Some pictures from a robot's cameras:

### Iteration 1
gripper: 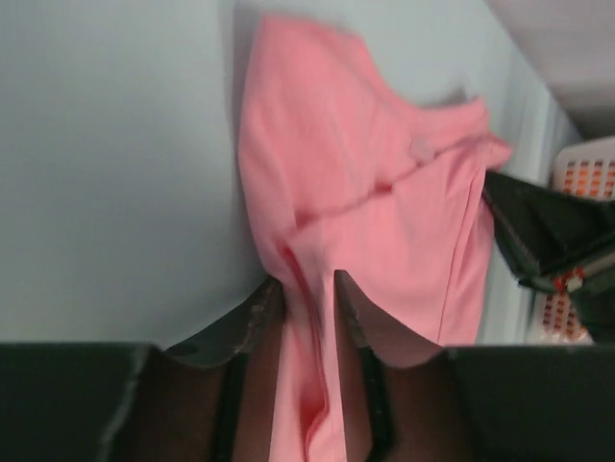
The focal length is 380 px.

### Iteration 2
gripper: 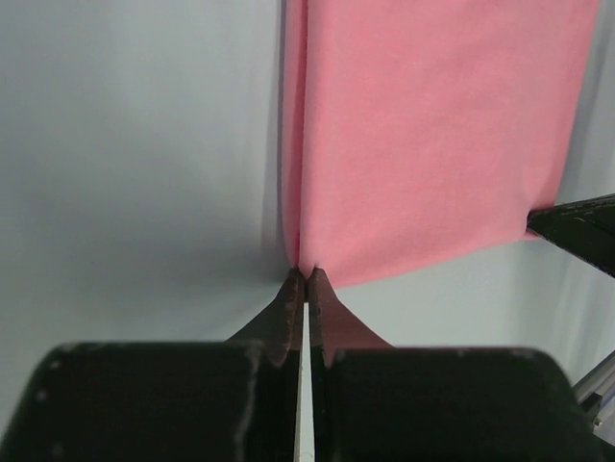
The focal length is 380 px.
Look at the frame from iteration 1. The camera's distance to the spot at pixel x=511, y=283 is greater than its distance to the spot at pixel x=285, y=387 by 262 millimeters.
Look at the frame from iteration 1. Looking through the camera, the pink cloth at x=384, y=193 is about 180 millimeters away.
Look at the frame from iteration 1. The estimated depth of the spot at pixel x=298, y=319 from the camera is 139 millimeters.
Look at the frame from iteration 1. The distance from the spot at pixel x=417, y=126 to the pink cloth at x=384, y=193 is 47 millimeters.
